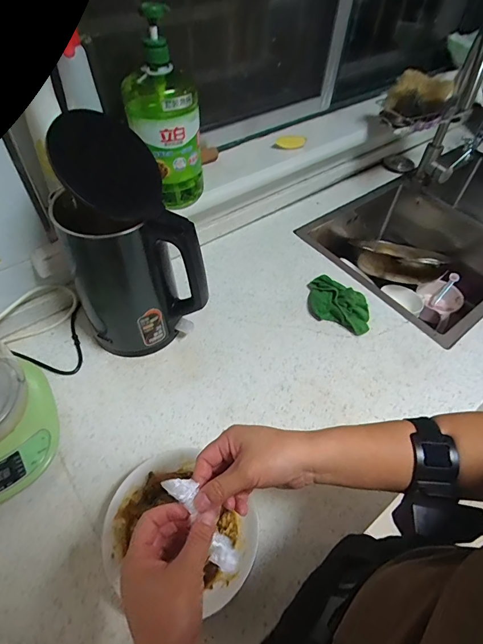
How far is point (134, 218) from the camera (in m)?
0.46
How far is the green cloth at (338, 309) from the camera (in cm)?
68.6
